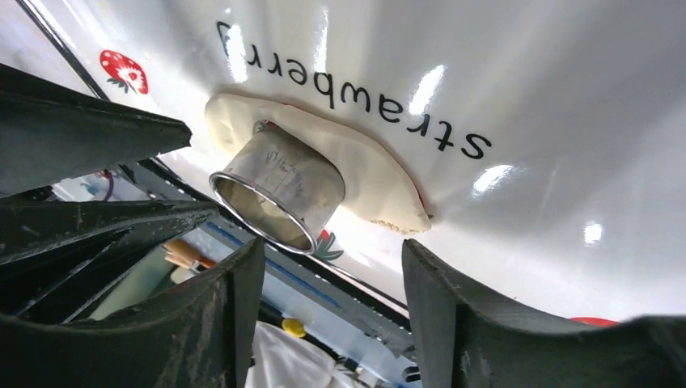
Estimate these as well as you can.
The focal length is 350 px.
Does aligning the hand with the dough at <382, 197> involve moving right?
Yes
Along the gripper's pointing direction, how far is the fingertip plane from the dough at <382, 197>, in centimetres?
Approximately 2.1 centimetres
